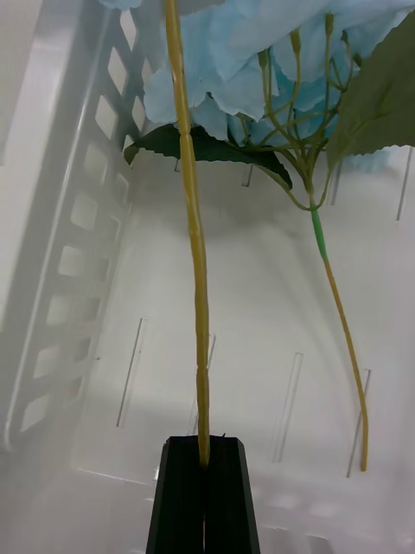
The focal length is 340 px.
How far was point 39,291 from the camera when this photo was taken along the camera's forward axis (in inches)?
5.94

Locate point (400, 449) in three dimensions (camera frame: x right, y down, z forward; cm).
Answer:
(13.0, 11.5, 22.4)

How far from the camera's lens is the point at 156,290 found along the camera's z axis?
23.1 centimetres

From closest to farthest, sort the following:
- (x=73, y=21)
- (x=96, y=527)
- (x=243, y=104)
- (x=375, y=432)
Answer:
1. (x=73, y=21)
2. (x=243, y=104)
3. (x=96, y=527)
4. (x=375, y=432)

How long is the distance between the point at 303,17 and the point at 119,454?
0.263 m

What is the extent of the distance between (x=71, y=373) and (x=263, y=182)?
0.573 ft

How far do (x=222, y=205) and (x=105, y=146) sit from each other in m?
0.087

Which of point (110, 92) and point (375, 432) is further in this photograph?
point (375, 432)

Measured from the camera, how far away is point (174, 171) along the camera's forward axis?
0.234 meters

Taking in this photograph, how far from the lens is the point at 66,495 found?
0.202m

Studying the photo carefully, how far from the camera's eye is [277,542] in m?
0.201

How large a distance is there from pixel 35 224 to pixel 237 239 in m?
0.131

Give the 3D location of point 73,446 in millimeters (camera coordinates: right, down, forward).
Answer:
(-88, 113, 225)

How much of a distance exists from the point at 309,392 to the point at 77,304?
0.159 meters

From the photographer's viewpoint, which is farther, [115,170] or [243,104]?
[115,170]

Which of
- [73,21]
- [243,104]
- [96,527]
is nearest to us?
[73,21]

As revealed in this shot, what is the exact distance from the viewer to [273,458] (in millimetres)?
224

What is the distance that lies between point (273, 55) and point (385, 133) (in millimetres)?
86

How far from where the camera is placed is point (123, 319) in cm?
23.0

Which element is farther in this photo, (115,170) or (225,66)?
(115,170)

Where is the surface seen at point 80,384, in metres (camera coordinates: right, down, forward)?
(-0.081, 0.070, 0.219)

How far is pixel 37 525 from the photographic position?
0.576ft

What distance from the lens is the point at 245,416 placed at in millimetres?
226
